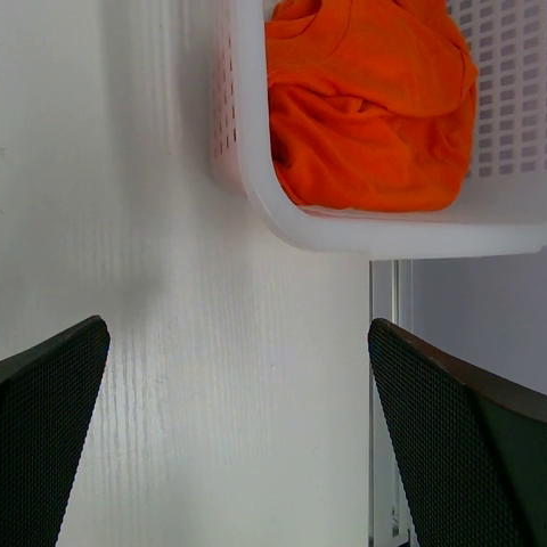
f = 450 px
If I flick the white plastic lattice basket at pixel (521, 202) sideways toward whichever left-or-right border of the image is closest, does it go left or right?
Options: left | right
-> right
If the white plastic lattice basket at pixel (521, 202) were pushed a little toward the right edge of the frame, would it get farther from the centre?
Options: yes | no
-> yes
